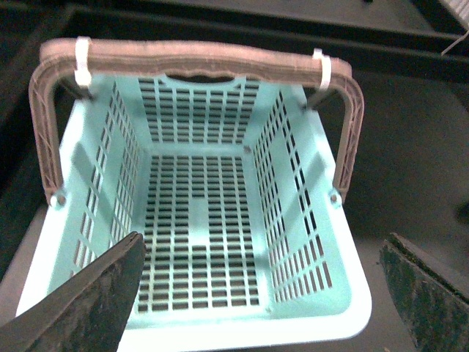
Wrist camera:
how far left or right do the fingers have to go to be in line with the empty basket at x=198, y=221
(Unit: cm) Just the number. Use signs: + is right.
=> -6.6
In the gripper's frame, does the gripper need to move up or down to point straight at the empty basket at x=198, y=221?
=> down
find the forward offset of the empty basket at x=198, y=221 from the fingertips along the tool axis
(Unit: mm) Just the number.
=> 303
